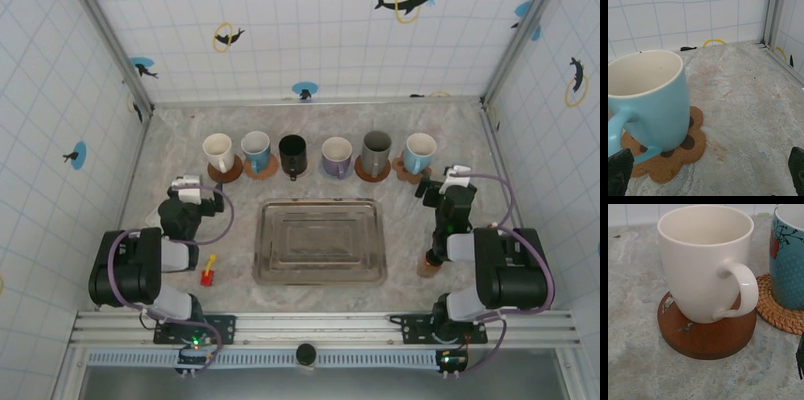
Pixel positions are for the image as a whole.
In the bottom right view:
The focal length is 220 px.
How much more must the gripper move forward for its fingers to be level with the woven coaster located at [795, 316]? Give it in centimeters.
The woven coaster located at [795, 316]: 11.7 cm.
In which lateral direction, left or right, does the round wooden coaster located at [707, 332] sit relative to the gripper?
Right, that's it.
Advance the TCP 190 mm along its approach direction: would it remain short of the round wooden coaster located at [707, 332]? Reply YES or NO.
NO
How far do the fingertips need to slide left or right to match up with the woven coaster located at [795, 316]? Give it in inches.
About 4.5 in to the right.
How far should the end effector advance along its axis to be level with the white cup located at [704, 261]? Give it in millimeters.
I'd say 75 mm.
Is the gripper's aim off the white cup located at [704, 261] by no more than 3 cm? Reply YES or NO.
YES
